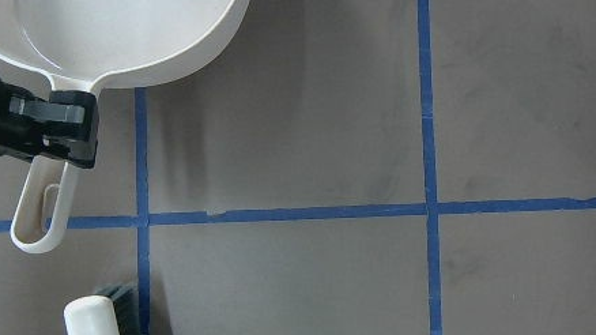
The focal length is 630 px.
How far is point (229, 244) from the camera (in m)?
0.529
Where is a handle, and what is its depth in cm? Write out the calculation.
Pixel: (49, 184)
Edges: (19, 200), (69, 213)
Apparent size = √((69 − 19)² + (213 − 200)²) = 52 px
Physical size ≈ 3.3 cm
Distance from the camera = focal length × physical size / apparent size = 630 × 3.3 / 52 = 40.0 cm
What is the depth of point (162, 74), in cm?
47.9
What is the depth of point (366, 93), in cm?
53.1
